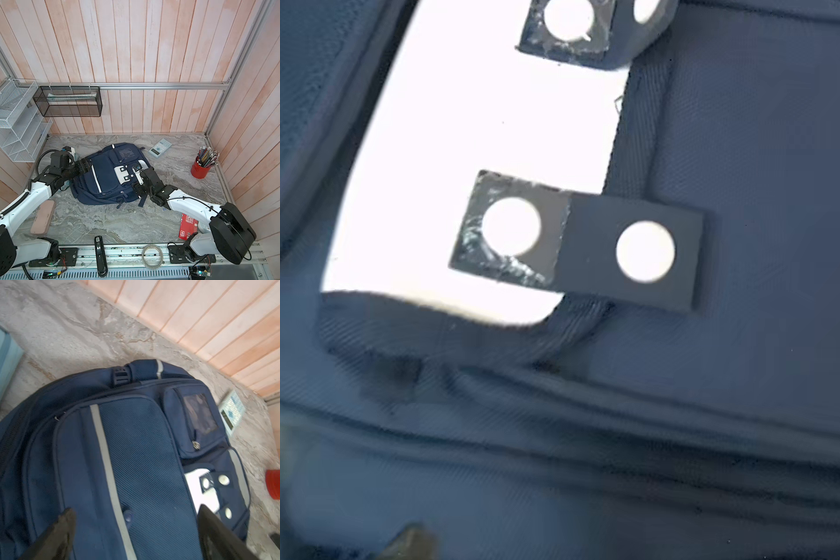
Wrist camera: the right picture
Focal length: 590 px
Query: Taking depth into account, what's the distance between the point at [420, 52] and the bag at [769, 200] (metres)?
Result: Just about 0.100 metres.
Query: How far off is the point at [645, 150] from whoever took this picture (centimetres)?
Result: 15.2 centimetres or so.
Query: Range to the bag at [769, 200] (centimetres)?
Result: Approximately 14.7 centimetres.
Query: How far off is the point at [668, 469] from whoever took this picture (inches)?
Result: Maybe 5.6 inches.
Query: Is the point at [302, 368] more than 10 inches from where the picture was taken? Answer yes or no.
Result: No.
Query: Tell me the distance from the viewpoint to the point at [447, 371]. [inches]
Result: Roughly 5.6 inches from the viewpoint.
